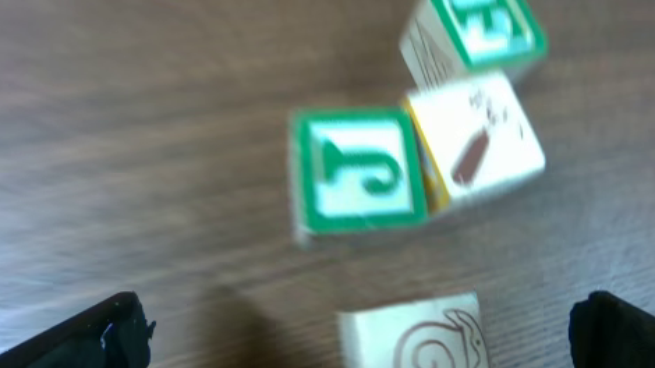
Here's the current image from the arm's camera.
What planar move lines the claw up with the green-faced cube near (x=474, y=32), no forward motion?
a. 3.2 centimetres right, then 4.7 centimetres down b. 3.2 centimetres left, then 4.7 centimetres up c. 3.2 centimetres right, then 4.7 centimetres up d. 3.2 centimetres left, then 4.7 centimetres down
c. 3.2 centimetres right, then 4.7 centimetres up
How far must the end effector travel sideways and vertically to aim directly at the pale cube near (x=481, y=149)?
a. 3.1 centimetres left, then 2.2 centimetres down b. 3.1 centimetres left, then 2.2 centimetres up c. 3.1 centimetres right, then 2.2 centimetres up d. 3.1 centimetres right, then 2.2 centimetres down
c. 3.1 centimetres right, then 2.2 centimetres up
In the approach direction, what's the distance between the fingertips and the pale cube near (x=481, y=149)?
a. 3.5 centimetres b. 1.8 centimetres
a. 3.5 centimetres
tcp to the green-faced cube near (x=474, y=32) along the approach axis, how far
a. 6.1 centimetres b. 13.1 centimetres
a. 6.1 centimetres
